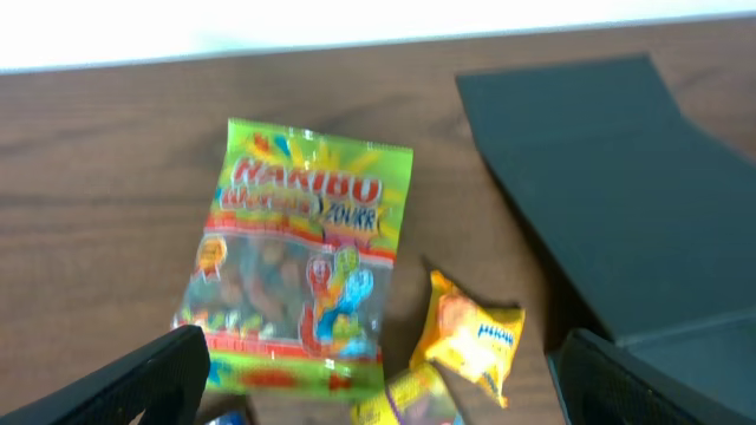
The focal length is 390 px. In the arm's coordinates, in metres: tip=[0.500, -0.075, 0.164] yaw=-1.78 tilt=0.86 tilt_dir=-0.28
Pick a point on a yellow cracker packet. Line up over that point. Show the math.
Yellow cracker packet: at (470, 334)
Going straight down, the gripper lands at: (358, 364)
Offset right in the image ≈ 0.067 m
Offset up in the image ≈ 0.017 m
Image right, in the arm's axes = (cos(yaw), sin(yaw)) = (cos(-1.78), sin(-1.78)) = (-0.208, -0.978)
Image up, in the arm's axes = (-sin(yaw), cos(yaw)) = (0.978, -0.208)
Move = offset right * image right + offset up * image up = 0.067 * (-0.208, -0.978) + 0.017 * (0.978, -0.208) = (0.003, -0.069) m
Goal = tip + move = (0.500, -0.075) + (0.003, -0.069) = (0.503, -0.144) m
Length of the move = sqrt(0.003^2 + (-0.069)^2) = 0.069 m
Lined up before moving (within 0.02 m)? 0.069 >= 0.02, so no
